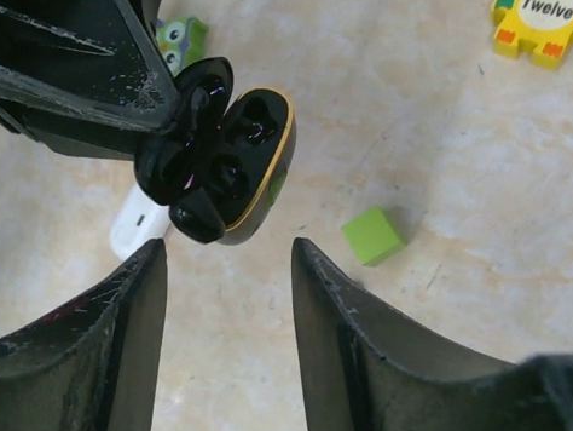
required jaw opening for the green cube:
2.5 cm
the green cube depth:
29.1 cm
